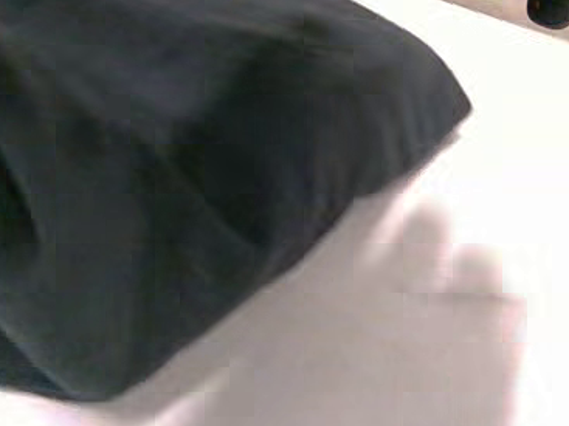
Prompt: Can you tell if pixel (481,14) is more than 800 mm away from the camera? Return JSON.
Response: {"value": false}

Prompt: Pixel (510,330) — depth in mm? Return JSON.
Response: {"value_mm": 179}

Prompt: Which is the far one, pixel (30,375) or pixel (428,284)? Return JSON.
Response: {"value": "pixel (428,284)"}

Prompt: Find the distance between pixel (397,302) and the camera. (in mm) Return JSON.
Response: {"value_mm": 178}

Prompt: What's the depth to pixel (203,358) in mm? Return JSON.
Response: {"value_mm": 149}

Prompt: Depth to pixel (468,2), please. (in mm) Return JSON.
Response: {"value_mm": 633}

